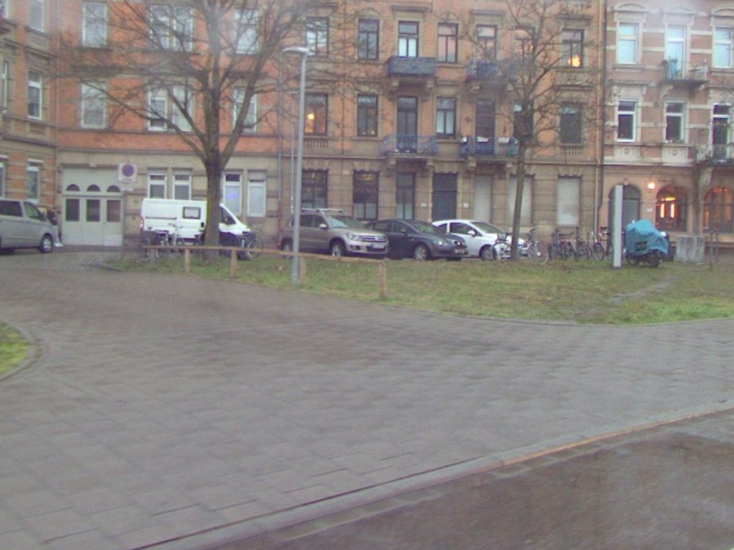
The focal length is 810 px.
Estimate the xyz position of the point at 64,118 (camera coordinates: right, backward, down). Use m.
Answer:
(-13.82, -35.53, -6.87)

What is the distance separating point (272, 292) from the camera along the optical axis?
47.3 feet

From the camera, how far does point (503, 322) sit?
1153 centimetres

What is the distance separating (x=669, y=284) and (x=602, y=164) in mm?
22853

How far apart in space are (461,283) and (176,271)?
691cm

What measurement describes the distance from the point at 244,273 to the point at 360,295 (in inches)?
189

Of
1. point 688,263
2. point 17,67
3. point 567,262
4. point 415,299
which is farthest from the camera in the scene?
point 17,67

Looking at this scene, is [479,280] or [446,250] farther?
[446,250]

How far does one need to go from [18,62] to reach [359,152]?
15.8m

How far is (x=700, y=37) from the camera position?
138ft

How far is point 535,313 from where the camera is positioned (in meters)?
12.7

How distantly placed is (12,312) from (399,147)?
28.2 metres

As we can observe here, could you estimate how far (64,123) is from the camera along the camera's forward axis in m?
35.5

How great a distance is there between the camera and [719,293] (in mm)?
17750

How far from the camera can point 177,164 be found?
3680 cm

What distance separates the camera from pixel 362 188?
144 ft

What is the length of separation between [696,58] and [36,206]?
107 feet

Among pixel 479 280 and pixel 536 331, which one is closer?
pixel 536 331

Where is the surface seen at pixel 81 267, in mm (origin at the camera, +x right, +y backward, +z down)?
(-7719, -21222, -190)

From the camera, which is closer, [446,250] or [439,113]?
[446,250]

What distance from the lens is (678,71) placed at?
135ft

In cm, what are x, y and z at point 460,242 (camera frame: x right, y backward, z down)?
(292, -2612, -101)

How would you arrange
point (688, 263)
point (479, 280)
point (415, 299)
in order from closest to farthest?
point (415, 299), point (479, 280), point (688, 263)
